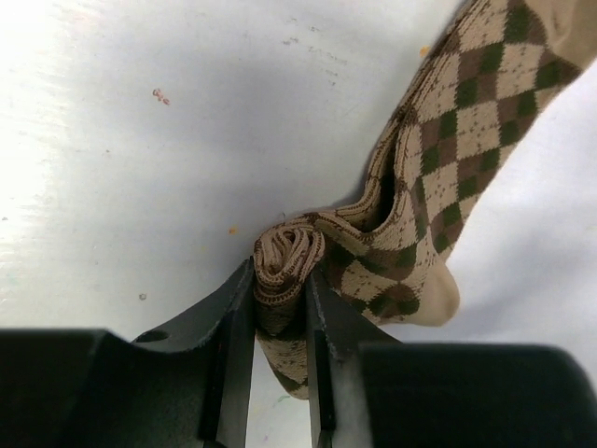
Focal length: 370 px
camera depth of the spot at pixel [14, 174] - 11.0 cm
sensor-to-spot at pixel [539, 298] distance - 27.8 cm
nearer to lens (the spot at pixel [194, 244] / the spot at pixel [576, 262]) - The spot at pixel [194, 244]
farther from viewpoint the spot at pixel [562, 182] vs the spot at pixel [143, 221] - The spot at pixel [562, 182]
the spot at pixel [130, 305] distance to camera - 14.2 cm
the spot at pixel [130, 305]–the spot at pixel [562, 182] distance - 25.8 cm
